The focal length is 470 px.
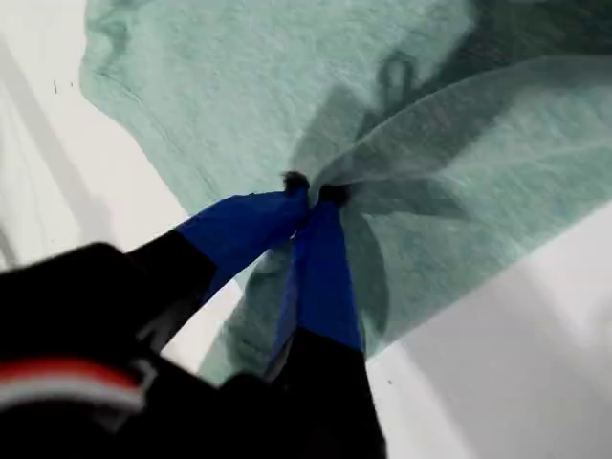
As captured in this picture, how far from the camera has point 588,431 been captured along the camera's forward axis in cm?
13.2

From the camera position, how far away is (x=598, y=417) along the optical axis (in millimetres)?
129

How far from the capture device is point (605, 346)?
0.12 meters
